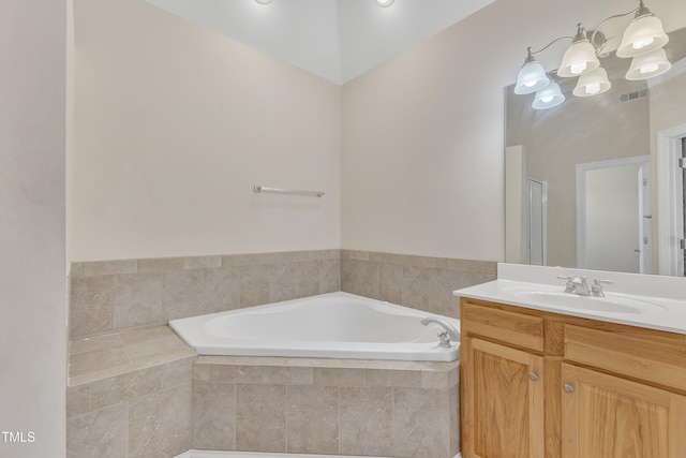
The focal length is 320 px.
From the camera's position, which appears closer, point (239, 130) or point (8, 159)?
point (8, 159)

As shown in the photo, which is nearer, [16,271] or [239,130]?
[16,271]

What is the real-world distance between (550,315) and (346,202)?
6.19 feet

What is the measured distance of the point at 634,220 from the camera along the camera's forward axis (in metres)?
1.51

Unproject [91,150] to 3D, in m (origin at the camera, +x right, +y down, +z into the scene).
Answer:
(-1.39, -0.43, 1.77)

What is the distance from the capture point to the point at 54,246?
1.79ft

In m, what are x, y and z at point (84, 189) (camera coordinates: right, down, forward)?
(-1.42, -0.22, 1.75)

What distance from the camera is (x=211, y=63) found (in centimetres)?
219

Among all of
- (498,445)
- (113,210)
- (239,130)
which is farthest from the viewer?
(239,130)

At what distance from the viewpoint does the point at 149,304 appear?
1.95 m

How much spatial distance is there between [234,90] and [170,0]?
61 cm

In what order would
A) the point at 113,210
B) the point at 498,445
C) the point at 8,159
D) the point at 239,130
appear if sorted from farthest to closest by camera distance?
the point at 239,130
the point at 113,210
the point at 498,445
the point at 8,159

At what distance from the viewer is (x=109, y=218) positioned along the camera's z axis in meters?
1.84

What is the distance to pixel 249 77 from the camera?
2.37 metres

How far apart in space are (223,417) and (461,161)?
199 cm

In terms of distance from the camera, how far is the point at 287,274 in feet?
8.33

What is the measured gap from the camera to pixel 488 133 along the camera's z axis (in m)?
2.00

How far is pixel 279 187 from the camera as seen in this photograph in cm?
252

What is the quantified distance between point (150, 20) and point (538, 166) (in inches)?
97.3

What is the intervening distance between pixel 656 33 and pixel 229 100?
7.65ft

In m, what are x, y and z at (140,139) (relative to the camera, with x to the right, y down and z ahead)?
(-1.21, -0.53, 1.92)

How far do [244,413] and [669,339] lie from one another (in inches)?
64.2

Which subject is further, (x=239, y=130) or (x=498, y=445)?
(x=239, y=130)
